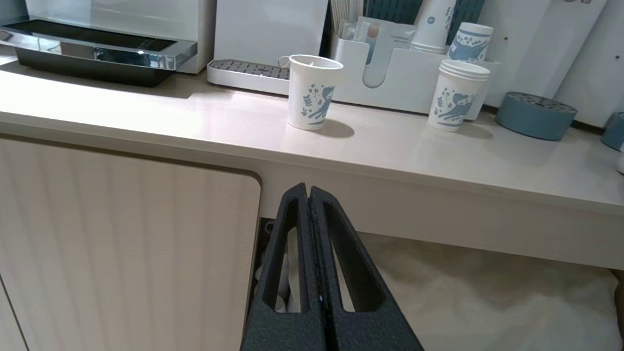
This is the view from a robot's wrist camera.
camera depth of the paper cup near <470, 44>:
63.0 cm.
estimated width of the paper cup near <470, 44>:
5.6 cm.
